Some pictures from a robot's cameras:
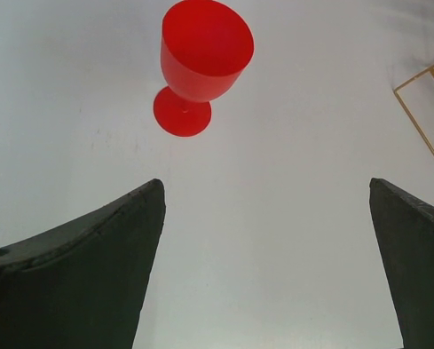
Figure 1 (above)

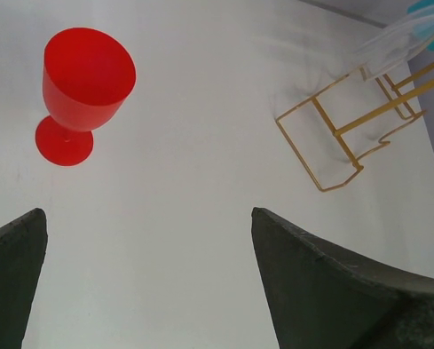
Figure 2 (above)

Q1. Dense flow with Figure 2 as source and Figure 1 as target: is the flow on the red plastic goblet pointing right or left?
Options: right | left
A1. right

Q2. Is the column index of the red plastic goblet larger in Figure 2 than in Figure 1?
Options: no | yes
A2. no

